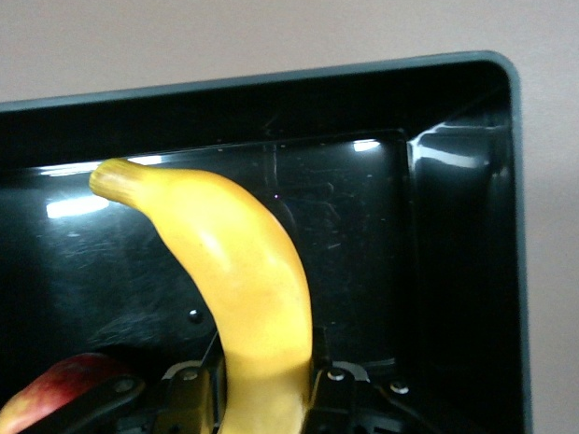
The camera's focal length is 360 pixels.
Query: Now determine: the spot at column 388, row 251 or the banana at column 243, row 285, which is farther from the camera?
A) the banana at column 243, row 285
B) the spot at column 388, row 251
Result: B
Query: How far from the spot at column 551, row 95 is the banana at column 243, row 285?
A) 384 mm
B) 232 mm
C) 140 mm
D) 85 mm
Result: B
Query: Measure the spot at column 268, row 310 to the spot at column 128, row 141, straight line.
A) 134 mm
B) 33 mm
C) 52 mm
D) 84 mm
Result: A
Query: What distance is there between the spot at column 111, row 30 and the spot at column 289, row 88?
A) 45 mm
B) 85 mm
C) 161 mm
Result: C
Query: the spot at column 58, row 224 vs the spot at column 268, row 310, which is further away
A) the spot at column 58, row 224
B) the spot at column 268, row 310
Result: A
Query: Is it more than 400 mm from the camera to the spot at column 128, row 141?
A) No
B) Yes
Result: A
Query: Along the viewing direction, how far away is the spot at column 551, row 95?
A) 363 mm
B) 225 mm
Result: B
Query: For this image, is the camera closer to the spot at column 111, row 30 or not, when compared with the spot at column 289, row 88?
A) No
B) Yes
Result: A
